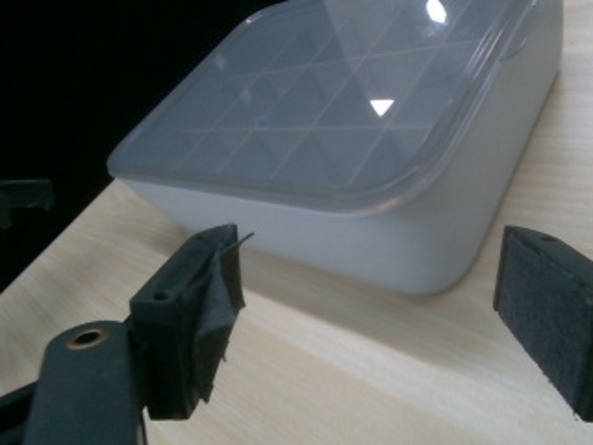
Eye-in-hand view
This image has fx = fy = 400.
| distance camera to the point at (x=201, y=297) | 0.08 m |
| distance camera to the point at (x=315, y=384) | 0.22 m |
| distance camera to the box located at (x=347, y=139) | 0.23 m |
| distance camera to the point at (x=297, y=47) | 0.36 m |
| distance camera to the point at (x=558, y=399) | 0.15 m |
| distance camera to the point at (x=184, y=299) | 0.07 m |
